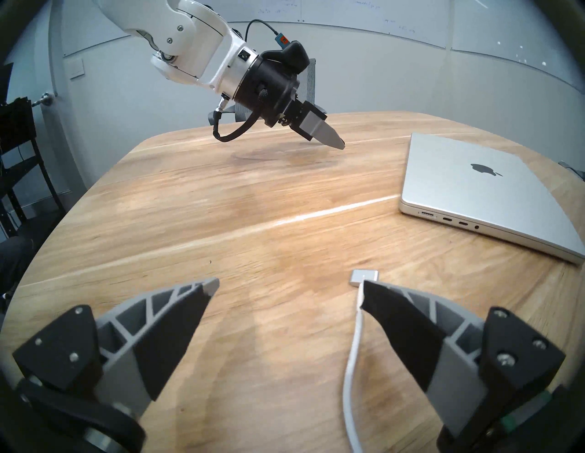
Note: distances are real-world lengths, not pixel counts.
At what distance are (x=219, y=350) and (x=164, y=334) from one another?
55 mm

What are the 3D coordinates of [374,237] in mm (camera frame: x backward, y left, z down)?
(-189, -73, 13)

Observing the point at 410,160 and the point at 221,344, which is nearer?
the point at 221,344

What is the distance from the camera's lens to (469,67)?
188.3cm

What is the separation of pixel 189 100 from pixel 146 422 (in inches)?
74.52

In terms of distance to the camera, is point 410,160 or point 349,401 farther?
point 410,160

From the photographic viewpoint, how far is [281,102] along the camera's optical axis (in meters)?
0.286

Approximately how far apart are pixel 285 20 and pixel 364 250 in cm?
201.9

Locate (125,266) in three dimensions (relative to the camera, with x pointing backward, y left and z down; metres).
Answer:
(-0.164, 0.133, 0.036)

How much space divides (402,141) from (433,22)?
2707 mm

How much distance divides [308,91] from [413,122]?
2.612 feet

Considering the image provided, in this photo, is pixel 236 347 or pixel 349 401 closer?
pixel 349 401

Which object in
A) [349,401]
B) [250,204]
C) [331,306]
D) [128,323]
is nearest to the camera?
[128,323]

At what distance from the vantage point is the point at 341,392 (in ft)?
0.314

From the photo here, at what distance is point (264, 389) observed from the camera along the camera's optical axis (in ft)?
0.321

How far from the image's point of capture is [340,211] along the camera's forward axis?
0.729ft

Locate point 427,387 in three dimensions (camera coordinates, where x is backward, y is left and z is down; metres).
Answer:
(-0.063, -0.047, 0.056)

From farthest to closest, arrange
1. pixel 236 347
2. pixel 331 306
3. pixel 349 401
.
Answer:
pixel 331 306 > pixel 236 347 > pixel 349 401

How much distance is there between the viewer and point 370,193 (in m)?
0.253

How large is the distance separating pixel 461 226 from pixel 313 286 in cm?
15.4

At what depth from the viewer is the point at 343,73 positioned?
1.859 metres

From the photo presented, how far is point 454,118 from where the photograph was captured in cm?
226.8

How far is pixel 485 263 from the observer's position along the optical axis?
0.518ft
